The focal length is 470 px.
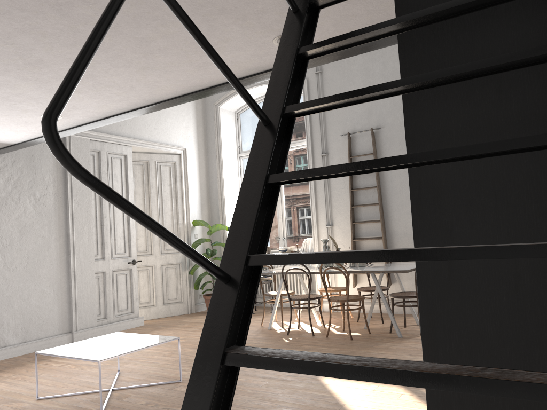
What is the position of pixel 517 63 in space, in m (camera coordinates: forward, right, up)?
(1.11, 0.57, 0.34)

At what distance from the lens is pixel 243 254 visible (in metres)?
1.20

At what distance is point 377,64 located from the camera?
7212mm

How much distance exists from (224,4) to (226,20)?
0.57ft

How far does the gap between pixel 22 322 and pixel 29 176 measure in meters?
1.83

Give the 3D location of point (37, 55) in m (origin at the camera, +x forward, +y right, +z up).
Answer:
(2.97, -1.48, 0.97)

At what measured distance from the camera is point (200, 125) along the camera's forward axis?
892 centimetres

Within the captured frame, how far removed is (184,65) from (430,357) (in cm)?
253

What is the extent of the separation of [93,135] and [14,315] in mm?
2679

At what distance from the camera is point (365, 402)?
3414mm

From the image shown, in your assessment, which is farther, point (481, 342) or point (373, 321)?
point (373, 321)

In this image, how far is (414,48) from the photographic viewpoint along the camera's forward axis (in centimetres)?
170

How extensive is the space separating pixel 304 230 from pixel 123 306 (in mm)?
3281

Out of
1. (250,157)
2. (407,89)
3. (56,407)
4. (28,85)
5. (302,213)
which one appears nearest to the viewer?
(407,89)

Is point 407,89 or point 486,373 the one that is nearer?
point 486,373

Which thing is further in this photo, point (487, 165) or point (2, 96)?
point (2, 96)

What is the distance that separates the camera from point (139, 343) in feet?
13.4

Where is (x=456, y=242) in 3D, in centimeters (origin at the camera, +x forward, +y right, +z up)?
(161, 62, -11)

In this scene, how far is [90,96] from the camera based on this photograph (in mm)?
3833

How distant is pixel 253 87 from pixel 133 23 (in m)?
5.95

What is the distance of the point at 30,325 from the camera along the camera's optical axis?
5889mm

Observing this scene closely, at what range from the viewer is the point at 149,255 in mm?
7955

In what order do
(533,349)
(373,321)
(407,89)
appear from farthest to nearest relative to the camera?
(373,321), (533,349), (407,89)
